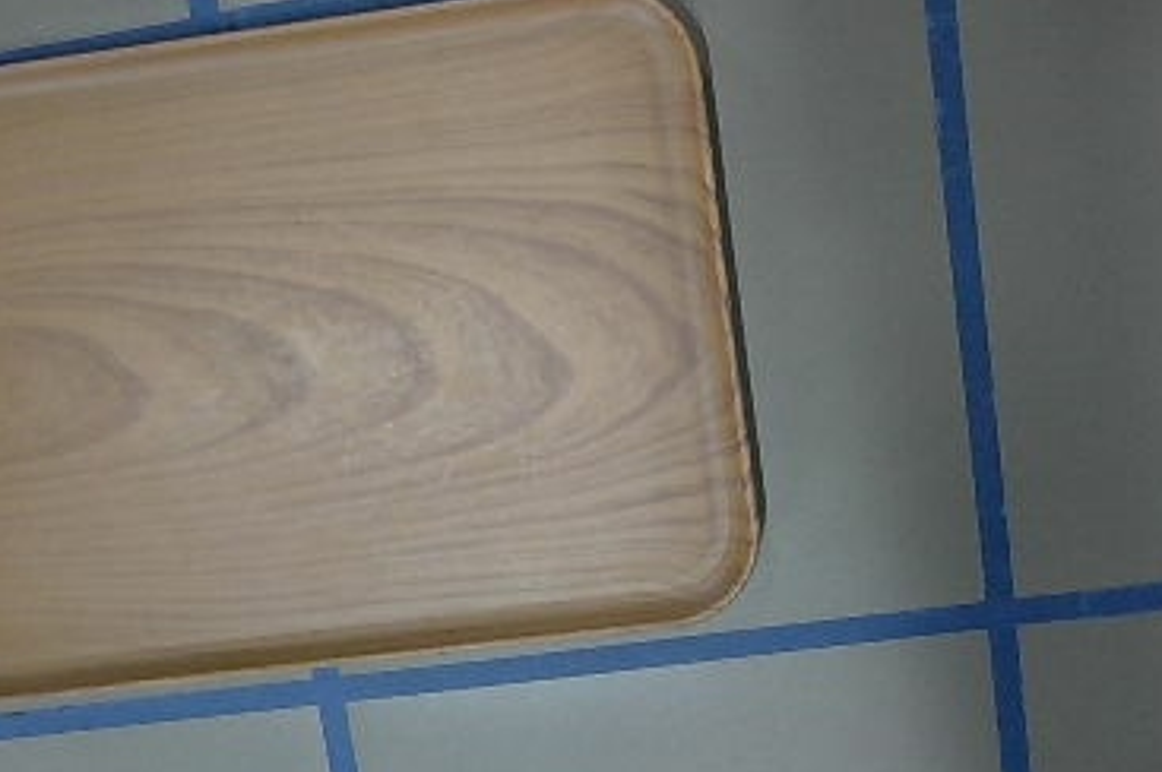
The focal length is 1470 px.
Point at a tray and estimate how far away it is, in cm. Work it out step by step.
Position in the image: (296, 346)
Edge pixels: (239, 36), (328, 656)
Span in pixels = √((328 - 239)² + (656 - 36)²) = 626 px
Physical span ≈ 22.1 cm
Depth = focal length × physical span / span in pixels = 1470 × 22.1 / 626 = 51.9 cm
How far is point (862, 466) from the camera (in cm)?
50.9
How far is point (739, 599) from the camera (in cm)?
52.0
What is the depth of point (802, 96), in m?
0.49
